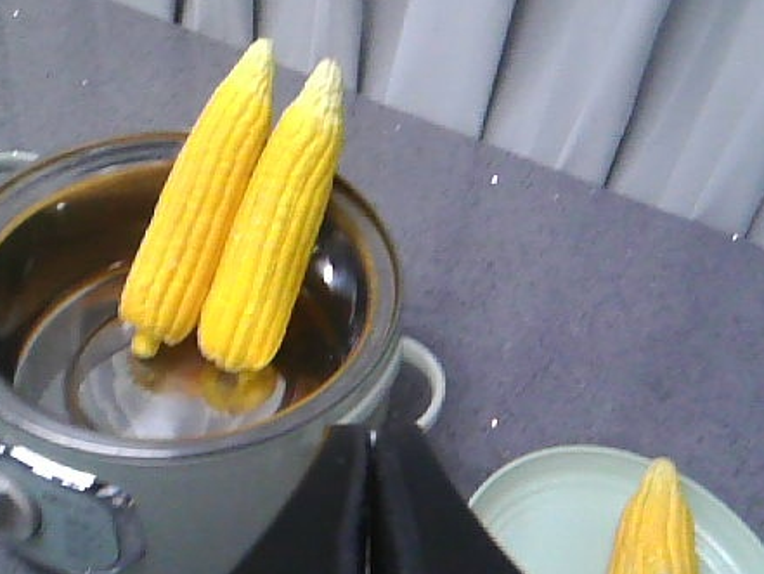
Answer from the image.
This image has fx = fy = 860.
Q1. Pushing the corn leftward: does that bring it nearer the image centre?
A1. no

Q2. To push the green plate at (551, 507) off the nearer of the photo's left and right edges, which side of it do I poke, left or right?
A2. left

